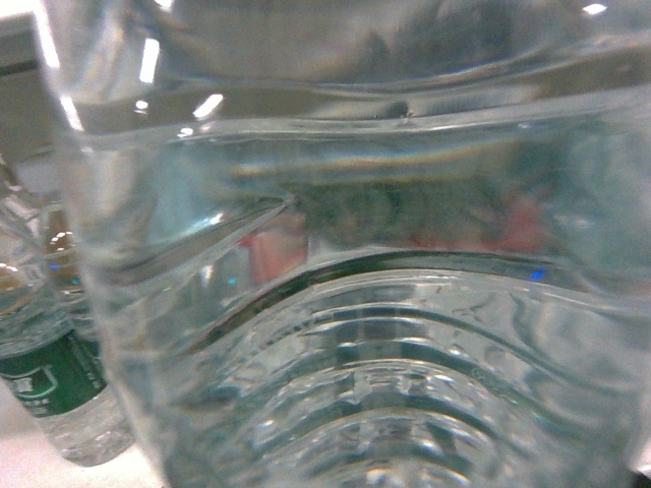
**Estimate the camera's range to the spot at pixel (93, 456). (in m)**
0.299 meters.

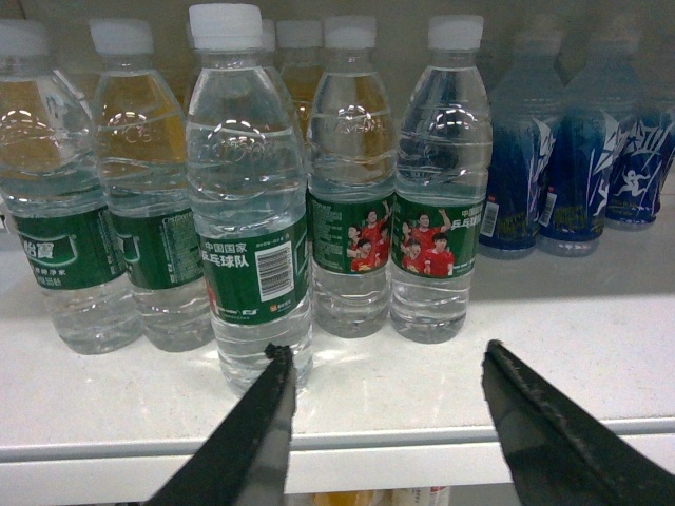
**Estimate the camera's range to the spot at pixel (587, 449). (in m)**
0.066 meters.

